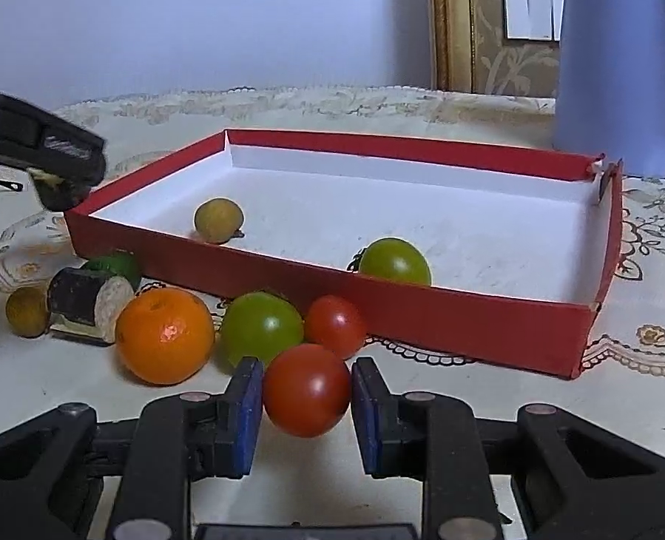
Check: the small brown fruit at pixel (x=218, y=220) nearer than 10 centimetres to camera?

no

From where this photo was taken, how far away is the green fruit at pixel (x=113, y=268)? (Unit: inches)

I'd estimate 10.9 inches.

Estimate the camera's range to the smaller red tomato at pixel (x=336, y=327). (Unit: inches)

Its depth is about 8.9 inches.

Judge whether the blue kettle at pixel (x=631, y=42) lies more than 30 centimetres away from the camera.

yes

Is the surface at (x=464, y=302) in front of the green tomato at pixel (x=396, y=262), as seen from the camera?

yes

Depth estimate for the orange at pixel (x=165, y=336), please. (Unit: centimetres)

Roughly 21.9 centimetres from the viewpoint.

